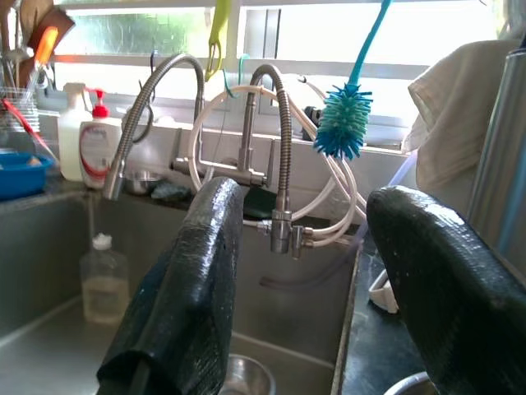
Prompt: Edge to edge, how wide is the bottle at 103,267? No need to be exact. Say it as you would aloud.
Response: Eighty-two millimetres.

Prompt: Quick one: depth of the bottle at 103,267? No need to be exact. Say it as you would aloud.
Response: Five hundred eighty-seven millimetres.

